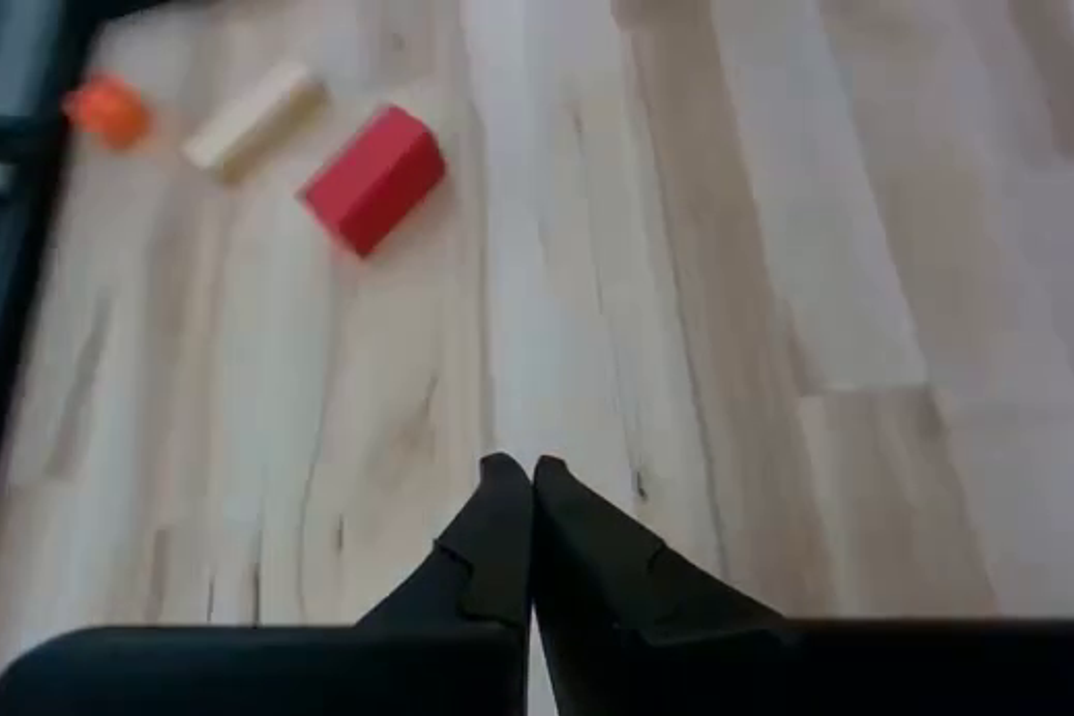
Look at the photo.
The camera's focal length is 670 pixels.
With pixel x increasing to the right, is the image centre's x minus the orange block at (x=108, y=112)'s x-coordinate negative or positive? Positive
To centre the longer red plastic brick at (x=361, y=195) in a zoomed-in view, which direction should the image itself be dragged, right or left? Right
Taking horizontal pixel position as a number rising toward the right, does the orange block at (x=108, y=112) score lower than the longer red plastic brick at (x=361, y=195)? Yes
